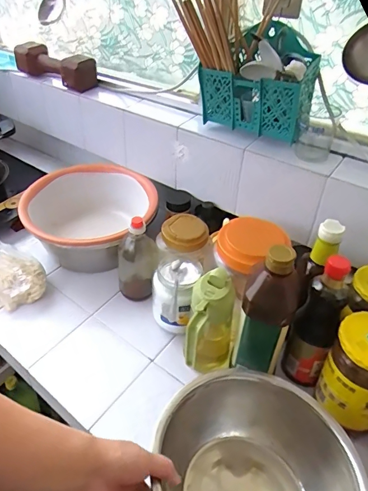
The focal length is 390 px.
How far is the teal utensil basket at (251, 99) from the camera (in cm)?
67.5
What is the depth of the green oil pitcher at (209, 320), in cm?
61.5
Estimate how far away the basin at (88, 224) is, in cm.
87.1
